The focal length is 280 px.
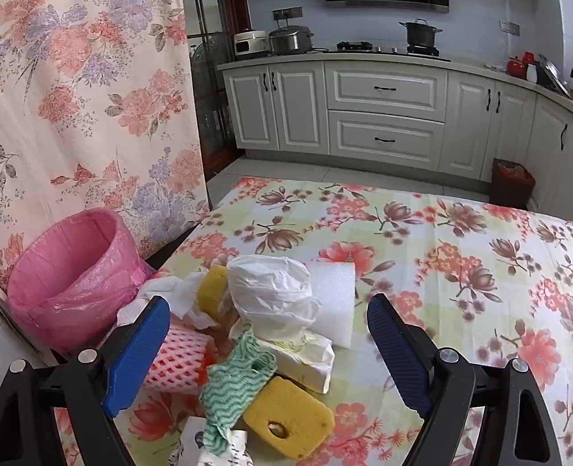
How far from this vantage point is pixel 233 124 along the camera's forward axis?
6.483ft

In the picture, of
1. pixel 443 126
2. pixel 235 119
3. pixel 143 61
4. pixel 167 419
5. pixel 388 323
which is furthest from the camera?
pixel 235 119

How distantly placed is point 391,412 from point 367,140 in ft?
5.46

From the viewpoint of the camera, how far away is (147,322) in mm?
90

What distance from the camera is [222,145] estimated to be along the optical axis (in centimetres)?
221.1

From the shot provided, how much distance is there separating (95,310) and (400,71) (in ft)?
5.48

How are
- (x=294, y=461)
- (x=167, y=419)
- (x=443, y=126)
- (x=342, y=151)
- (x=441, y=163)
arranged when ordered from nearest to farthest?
(x=294, y=461)
(x=167, y=419)
(x=443, y=126)
(x=441, y=163)
(x=342, y=151)

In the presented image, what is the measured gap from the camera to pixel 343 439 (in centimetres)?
18.9

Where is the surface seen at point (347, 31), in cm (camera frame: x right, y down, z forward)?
(48.0, -149.0, 161.9)

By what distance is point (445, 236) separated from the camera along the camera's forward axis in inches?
14.43

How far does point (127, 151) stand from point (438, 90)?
1537 millimetres

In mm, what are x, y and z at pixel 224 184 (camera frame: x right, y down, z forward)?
(-436, -340, 1892)

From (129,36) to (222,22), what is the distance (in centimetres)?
192.9

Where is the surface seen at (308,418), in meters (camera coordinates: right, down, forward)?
(0.020, 0.148, 0.185)

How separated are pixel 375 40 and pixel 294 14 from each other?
2.238ft

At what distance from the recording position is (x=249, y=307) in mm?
206

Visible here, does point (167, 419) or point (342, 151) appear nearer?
point (167, 419)

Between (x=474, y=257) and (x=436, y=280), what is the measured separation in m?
0.09

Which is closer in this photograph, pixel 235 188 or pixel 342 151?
pixel 235 188

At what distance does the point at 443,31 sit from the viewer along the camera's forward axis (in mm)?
1298

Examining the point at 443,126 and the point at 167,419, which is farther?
the point at 443,126

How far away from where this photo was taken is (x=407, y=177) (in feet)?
5.45

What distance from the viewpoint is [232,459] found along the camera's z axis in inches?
5.93
